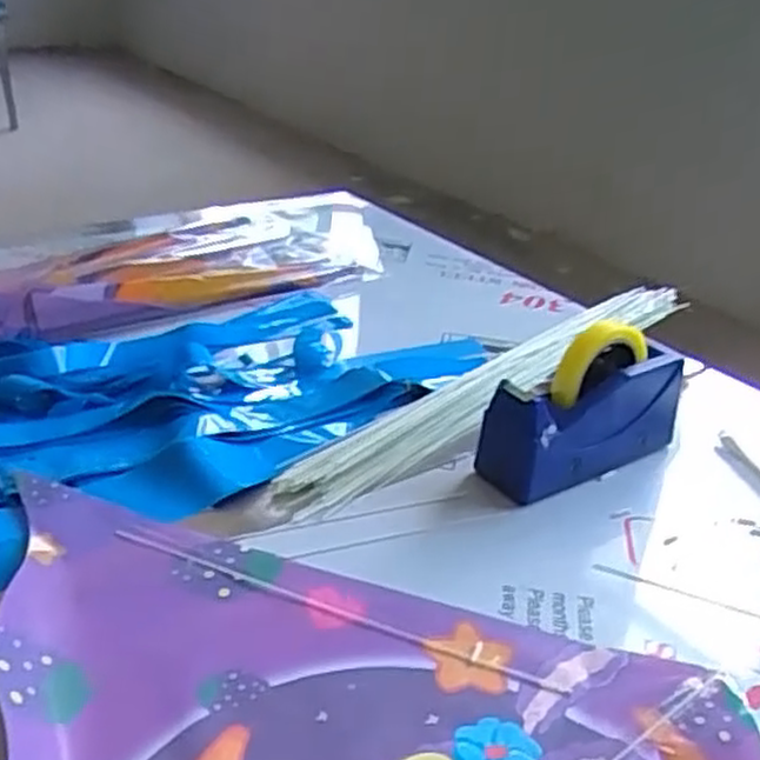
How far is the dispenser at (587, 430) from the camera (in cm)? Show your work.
Edges: (474, 460), (683, 381)
Real size ~ 20.3 cm
Apparent size = sqrt((683 - 474)**2 + (460 - 381)**2) = 223 px
Focal length ~ 860 px
Distance from the camera = focal length * real size / apparent size = 860 * 20.3 / 223 = 78.3 cm
